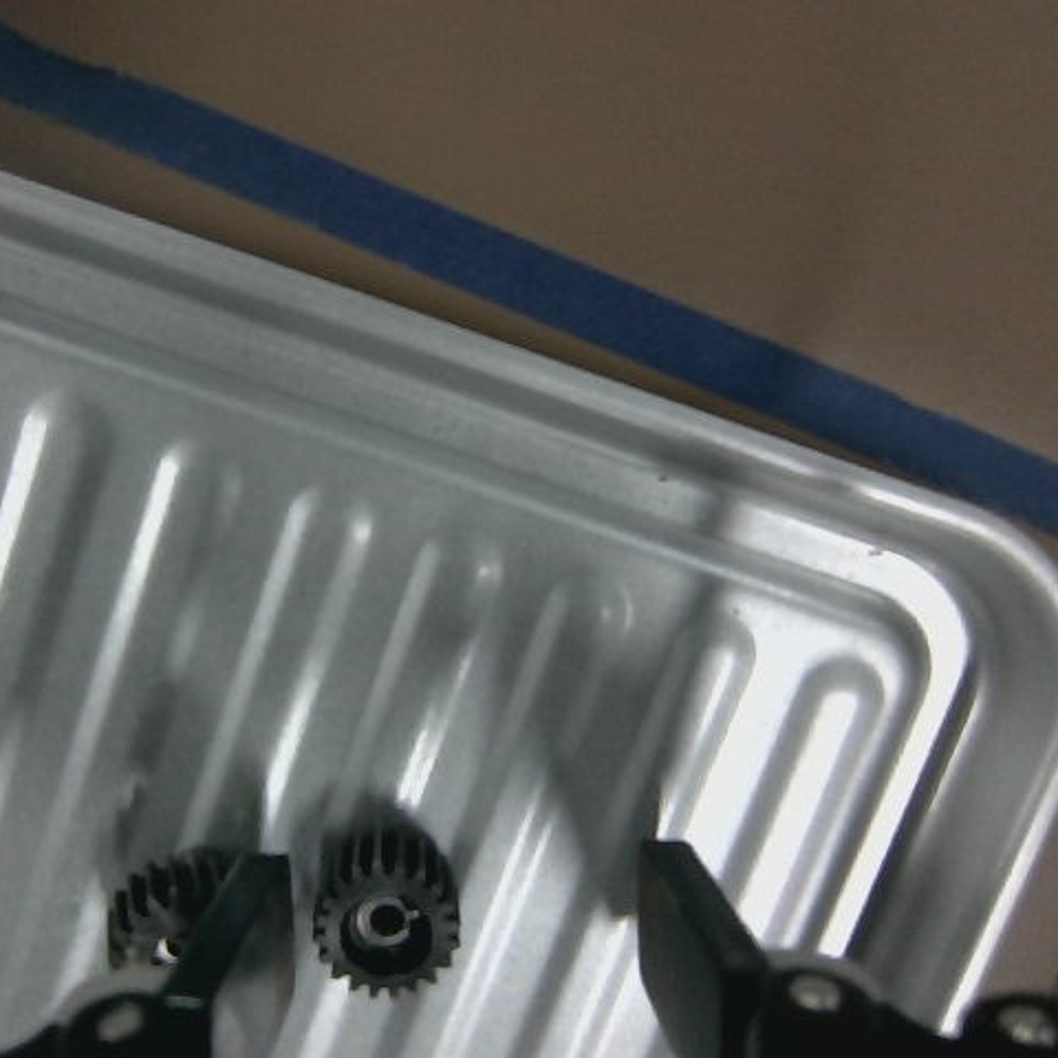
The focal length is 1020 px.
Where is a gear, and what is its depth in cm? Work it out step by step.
Position in the image: (384, 913)
Endpoints: (377, 832), (393, 992)
Size in the image = √((393 − 377)² + (992 − 832)²) = 161 px
True size ≈ 2.2 cm
Distance from the camera = focal length × true size / size in the image = 1020 × 2.2 / 161 = 13.9 cm
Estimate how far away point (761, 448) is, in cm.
14.2
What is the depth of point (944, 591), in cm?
15.1
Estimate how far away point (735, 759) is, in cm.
15.5
